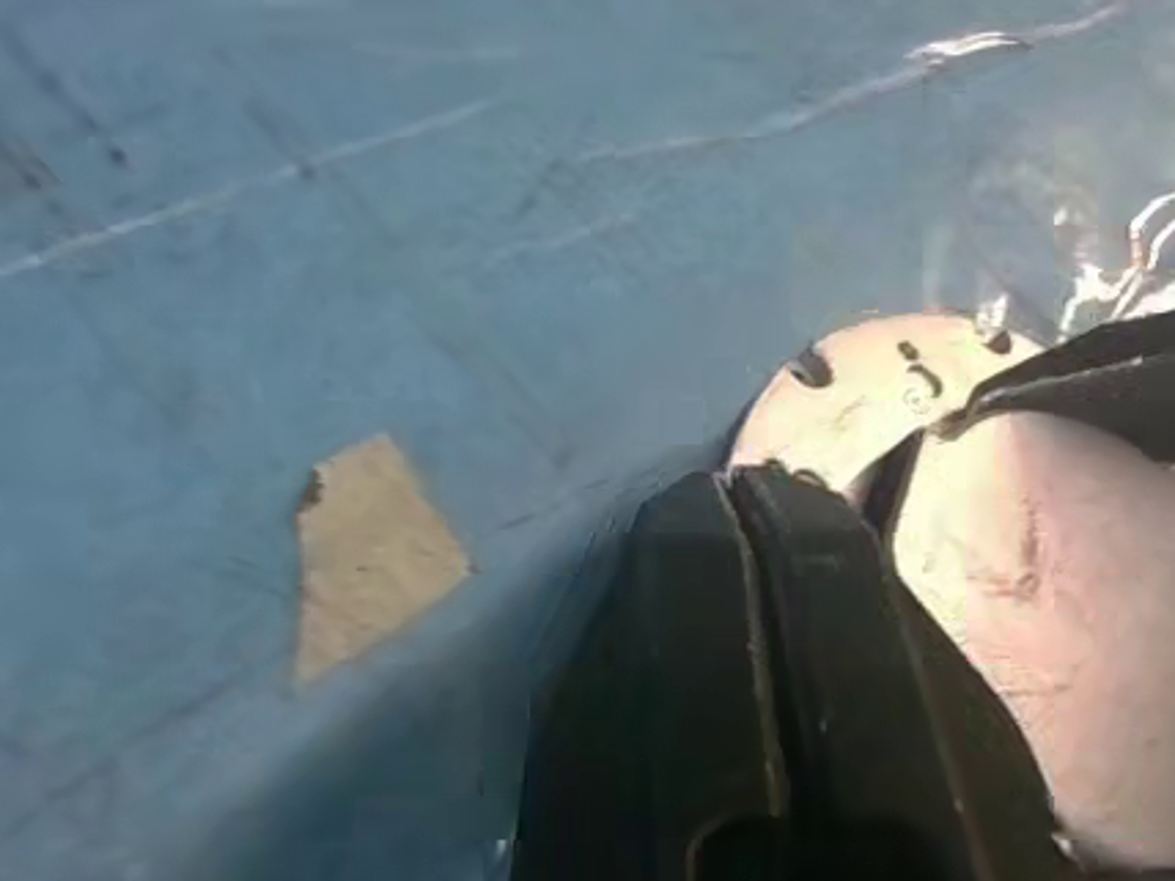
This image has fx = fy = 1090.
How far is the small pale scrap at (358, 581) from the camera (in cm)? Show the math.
Actual size ≈ 2.1 cm
Edges: (305, 495), (390, 632)
Apparent size = √((390 − 305)² + (632 − 495)²) = 161 px
Distance from the camera = focal length × actual size / apparent size = 1090 × 2.1 / 161 = 14.2 cm
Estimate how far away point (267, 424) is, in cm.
14.2
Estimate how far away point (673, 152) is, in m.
0.200
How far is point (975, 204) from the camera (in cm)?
22.7
